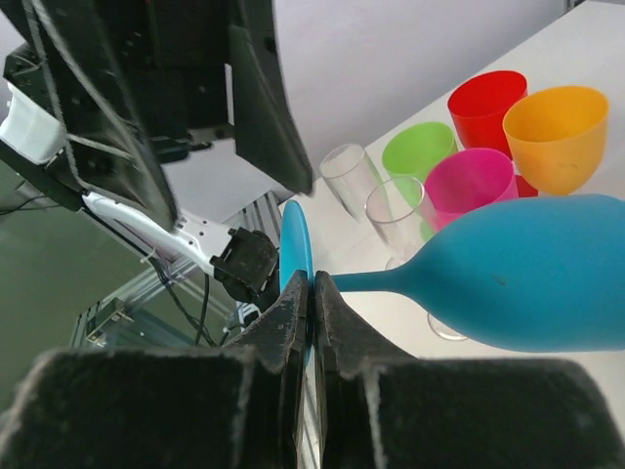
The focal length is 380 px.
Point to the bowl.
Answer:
(532, 283)

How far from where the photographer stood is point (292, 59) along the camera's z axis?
697 mm

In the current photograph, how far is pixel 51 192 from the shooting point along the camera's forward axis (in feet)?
1.56

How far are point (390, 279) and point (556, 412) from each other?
0.12 metres

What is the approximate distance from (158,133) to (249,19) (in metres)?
0.08

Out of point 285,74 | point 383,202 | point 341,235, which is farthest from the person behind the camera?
point 285,74

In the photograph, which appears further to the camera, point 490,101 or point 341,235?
point 341,235

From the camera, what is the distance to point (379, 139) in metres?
0.76

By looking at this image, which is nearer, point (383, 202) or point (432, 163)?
point (383, 202)

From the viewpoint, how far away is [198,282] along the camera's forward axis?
84.9 centimetres

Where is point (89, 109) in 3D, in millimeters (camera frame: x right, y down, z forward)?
(-106, -58, 176)

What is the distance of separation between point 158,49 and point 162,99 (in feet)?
0.08

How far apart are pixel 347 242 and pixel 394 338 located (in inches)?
7.62

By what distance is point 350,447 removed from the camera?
0.145ft

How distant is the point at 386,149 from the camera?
44.9cm

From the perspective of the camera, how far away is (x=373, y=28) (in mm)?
703

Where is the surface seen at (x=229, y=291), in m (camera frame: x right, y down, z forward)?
(-0.117, 0.078, 0.521)

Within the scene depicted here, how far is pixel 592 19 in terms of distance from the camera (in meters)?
0.66
